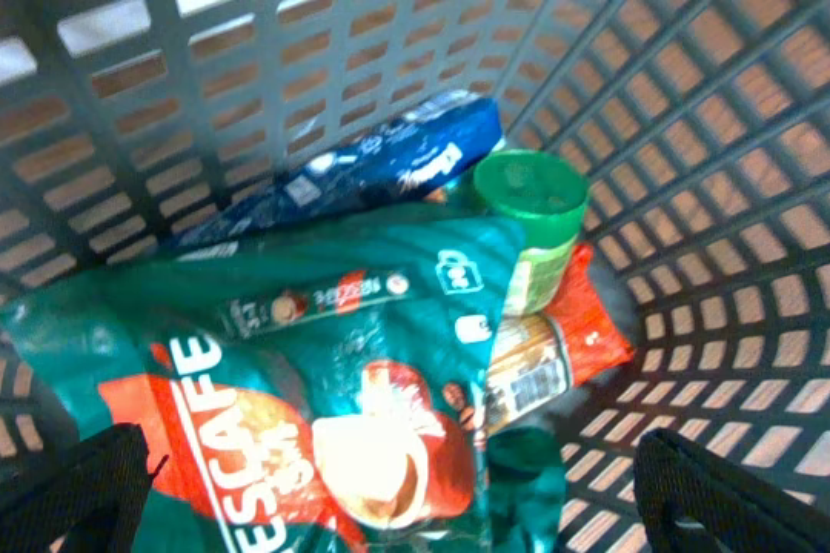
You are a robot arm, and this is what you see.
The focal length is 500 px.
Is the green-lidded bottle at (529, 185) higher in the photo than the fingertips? yes
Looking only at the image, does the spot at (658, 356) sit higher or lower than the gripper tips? higher
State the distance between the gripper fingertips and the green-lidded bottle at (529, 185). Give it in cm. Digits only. 21.1
